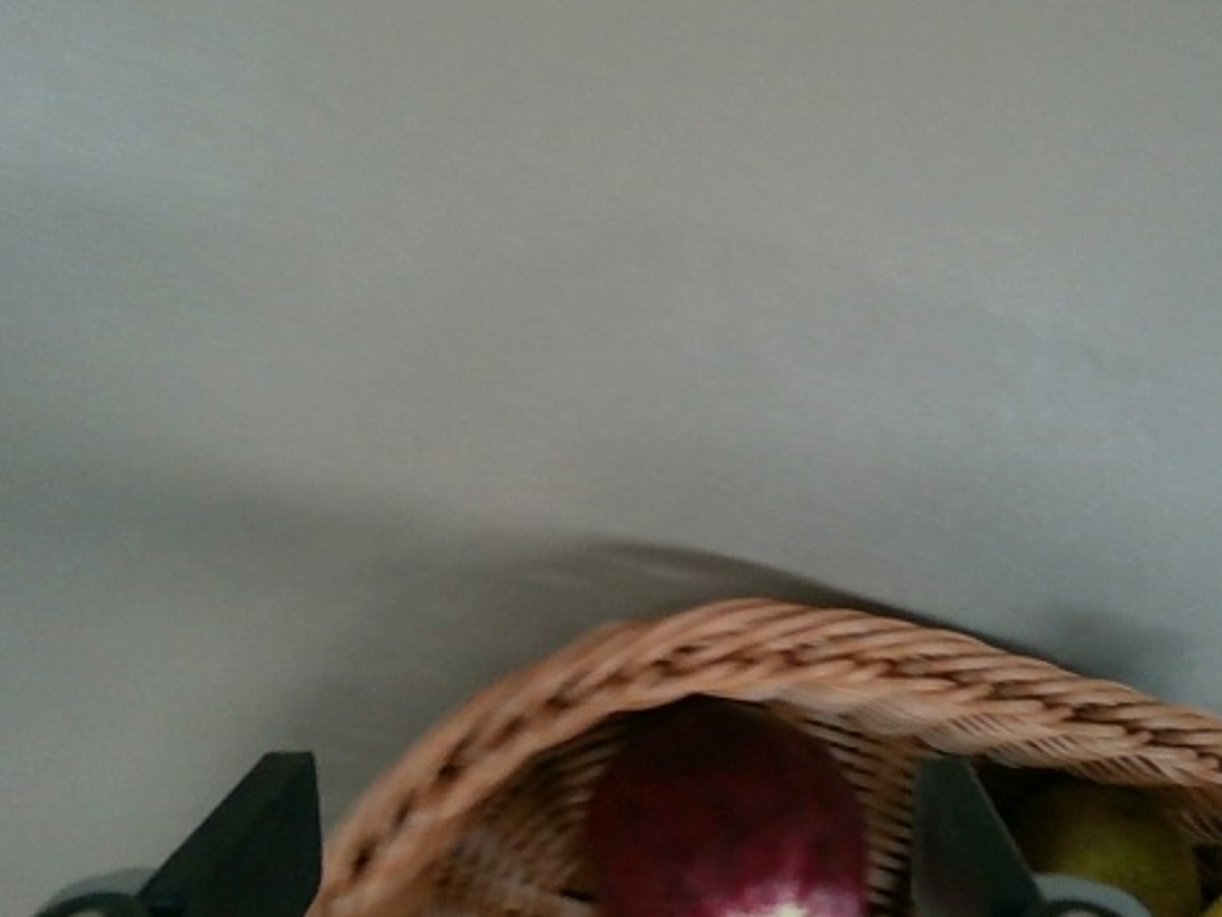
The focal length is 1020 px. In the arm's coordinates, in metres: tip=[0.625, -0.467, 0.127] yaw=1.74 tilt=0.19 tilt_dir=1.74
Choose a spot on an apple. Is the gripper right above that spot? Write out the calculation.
Apple: at (729, 871)
Going straight down, the gripper lands at: (581, 686)
Error right in the picture ≈ 0.031 m
Error up in the picture ≈ -0.042 m
Picture right, in the arm's axes = (cos(yaw), sin(yaw)) = (cos(1.74), sin(1.74)) = (-0.168, 0.986)
Picture up, in the arm's axes = (-sin(yaw), cos(yaw)) = (-0.986, -0.168)
Move = error right × picture right + error up × picture up = 0.031 × (-0.168, 0.986) + (-0.042) × (-0.986, -0.168) = (0.036, 0.038) m
Goal = tip + move = (0.625, -0.467) + (0.036, 0.038) = (0.661, -0.429) m
Distance to move = √(0.036² + 0.038²) = 0.052 m
Lined up (within 0.02 m)? 0.052 ≥ 0.02, so no
